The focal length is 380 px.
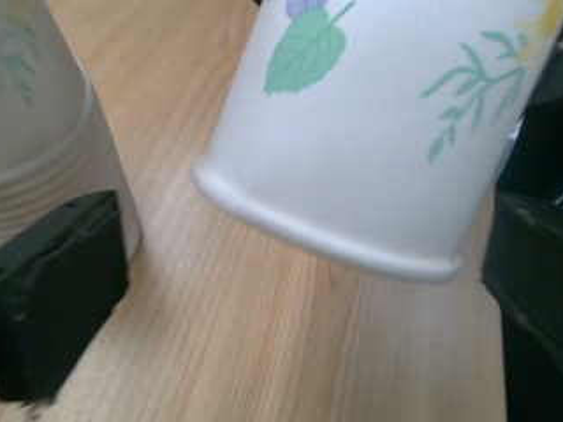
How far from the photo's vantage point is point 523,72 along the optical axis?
6.6cm

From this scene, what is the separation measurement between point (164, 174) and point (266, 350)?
12.2 centimetres

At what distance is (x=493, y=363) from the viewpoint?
208 mm

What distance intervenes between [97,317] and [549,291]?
87 mm

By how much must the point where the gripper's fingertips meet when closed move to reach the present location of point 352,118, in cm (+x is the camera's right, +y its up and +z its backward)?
(0.3, 1.8, 4.4)

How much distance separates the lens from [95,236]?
0.074 m

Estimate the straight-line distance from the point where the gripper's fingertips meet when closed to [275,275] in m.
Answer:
0.110

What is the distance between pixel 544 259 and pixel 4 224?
154 millimetres

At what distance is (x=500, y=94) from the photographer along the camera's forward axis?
0.066 metres

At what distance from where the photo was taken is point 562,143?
12.84 inches

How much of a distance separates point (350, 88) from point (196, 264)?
16.5cm

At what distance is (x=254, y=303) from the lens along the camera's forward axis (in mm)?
205

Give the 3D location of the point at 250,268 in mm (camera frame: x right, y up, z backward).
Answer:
(-17, -32, -215)

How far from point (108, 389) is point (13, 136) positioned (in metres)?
0.123

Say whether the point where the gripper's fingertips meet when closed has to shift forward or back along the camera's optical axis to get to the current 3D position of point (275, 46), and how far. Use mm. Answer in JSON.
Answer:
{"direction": "back", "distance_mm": 40}

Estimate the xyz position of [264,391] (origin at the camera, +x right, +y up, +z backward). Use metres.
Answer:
(-0.008, -0.087, -0.184)

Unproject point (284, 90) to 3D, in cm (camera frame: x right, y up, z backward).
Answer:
(0.1, 2.2, -7.0)

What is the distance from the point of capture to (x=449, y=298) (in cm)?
22.4

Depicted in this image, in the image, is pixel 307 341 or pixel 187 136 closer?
pixel 307 341

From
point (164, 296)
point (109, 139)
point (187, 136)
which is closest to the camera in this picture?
point (109, 139)

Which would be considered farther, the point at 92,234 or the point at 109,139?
the point at 109,139

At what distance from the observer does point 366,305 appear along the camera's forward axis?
0.214 meters

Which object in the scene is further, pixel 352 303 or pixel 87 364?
pixel 352 303

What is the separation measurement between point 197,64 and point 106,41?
0.236 ft

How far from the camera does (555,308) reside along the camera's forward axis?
0.068 m

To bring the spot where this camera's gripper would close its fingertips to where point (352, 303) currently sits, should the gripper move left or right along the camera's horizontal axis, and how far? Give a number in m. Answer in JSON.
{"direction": "right", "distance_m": 0.030}

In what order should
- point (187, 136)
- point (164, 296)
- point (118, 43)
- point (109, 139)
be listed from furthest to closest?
point (118, 43) → point (187, 136) → point (164, 296) → point (109, 139)
